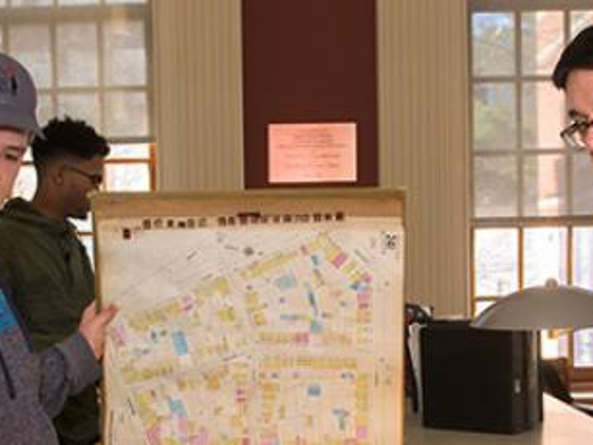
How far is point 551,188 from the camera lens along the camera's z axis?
6460 mm

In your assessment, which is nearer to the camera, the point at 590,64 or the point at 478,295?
the point at 590,64

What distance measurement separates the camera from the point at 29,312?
3.67m

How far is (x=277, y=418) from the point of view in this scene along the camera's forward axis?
6.87ft

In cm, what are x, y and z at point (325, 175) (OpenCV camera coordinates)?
(14, -23, 635)

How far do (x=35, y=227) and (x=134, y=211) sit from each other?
1.69 meters

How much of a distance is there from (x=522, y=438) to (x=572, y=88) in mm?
1415

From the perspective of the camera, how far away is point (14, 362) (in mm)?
1952

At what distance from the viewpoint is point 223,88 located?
20.6ft

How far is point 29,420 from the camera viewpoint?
1.97m

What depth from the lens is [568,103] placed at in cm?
185

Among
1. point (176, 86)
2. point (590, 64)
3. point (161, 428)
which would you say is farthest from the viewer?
point (176, 86)

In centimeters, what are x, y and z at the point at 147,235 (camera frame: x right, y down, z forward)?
(-26, 2, 219)

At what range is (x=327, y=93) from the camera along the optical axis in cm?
635

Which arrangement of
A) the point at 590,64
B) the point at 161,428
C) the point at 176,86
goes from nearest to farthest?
the point at 590,64
the point at 161,428
the point at 176,86

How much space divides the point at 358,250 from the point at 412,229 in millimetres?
4101

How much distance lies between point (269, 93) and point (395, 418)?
4.37m

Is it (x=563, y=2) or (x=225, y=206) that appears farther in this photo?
(x=563, y=2)

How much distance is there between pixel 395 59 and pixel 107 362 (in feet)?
14.3

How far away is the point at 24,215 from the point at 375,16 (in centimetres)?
299

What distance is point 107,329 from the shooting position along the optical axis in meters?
2.15

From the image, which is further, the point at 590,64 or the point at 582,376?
the point at 582,376

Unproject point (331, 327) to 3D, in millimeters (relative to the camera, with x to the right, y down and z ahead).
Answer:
(58, 179, 2124)
